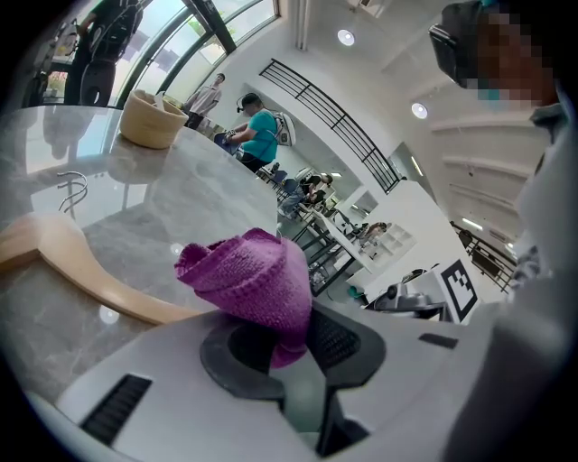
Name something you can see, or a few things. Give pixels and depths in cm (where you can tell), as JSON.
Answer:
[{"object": "purple cloth", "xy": [254, 280]}, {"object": "teal shirt", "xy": [262, 134], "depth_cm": 130.1}]

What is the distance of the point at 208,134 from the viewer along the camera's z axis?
126.20 inches

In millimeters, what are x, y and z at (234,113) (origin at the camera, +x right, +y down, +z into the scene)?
(-1799, -3978, 3643)

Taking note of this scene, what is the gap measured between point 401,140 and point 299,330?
641.8 cm

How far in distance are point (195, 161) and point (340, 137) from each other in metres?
4.708

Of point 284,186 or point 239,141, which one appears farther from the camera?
point 284,186

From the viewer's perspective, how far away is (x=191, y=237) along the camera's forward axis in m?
0.157

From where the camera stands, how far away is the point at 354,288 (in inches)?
129.06

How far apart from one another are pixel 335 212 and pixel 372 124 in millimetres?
3422

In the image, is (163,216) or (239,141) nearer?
(163,216)

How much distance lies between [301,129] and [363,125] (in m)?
2.113

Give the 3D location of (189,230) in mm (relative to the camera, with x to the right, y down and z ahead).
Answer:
(-133, 2, 162)

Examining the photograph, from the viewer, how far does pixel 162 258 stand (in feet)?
0.355

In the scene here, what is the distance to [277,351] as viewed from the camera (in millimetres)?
84

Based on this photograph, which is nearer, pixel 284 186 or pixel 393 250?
pixel 393 250

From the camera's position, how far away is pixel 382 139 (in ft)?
12.034

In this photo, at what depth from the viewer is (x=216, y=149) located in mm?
597

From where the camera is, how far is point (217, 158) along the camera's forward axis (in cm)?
49.0
